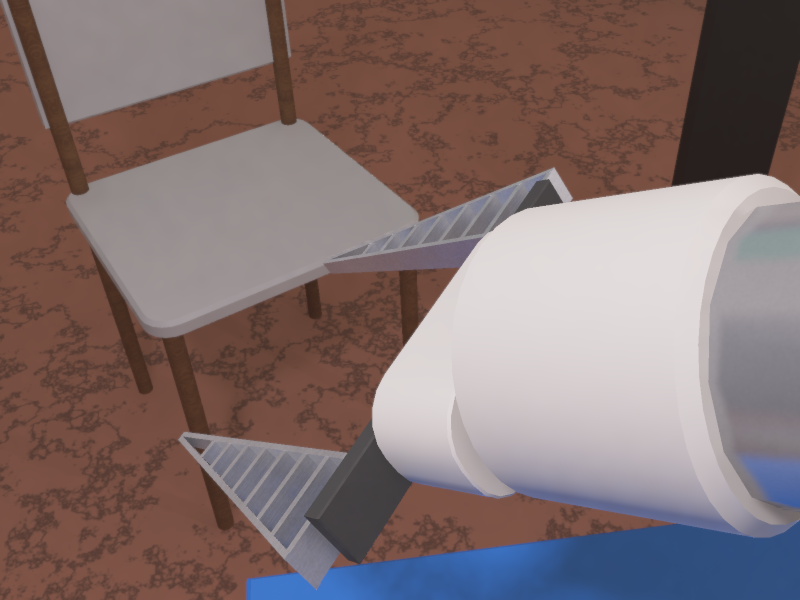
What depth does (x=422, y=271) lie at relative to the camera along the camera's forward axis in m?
1.930

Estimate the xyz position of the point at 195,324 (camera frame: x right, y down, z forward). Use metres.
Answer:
(-0.273, 0.033, 1.143)

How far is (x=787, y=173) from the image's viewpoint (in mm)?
2180

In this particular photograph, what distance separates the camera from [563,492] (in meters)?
0.189

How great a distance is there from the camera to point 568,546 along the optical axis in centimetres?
34.9

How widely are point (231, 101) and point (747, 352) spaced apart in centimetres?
260.4

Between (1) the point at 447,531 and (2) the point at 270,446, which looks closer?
(2) the point at 270,446

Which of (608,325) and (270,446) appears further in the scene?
(270,446)

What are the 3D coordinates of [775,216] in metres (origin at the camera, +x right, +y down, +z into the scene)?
(0.070, -0.016, 0.160)

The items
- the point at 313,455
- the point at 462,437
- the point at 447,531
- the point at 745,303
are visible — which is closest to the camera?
the point at 745,303

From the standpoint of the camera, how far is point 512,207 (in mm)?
281

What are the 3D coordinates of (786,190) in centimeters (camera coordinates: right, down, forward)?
(7.9, -2.2, 17.6)

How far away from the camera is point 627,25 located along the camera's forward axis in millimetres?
2929

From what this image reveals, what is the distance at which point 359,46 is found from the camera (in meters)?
2.885

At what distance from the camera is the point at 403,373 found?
0.215m

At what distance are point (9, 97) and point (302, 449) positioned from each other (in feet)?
9.237

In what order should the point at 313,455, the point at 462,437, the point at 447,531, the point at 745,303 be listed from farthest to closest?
the point at 447,531 > the point at 313,455 > the point at 462,437 > the point at 745,303

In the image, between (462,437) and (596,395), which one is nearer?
(596,395)

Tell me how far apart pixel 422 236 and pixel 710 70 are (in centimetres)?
130.6

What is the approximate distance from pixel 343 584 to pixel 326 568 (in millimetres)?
133

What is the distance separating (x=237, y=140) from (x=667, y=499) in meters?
1.401

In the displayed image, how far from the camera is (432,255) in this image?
0.969ft

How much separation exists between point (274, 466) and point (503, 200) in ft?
0.390
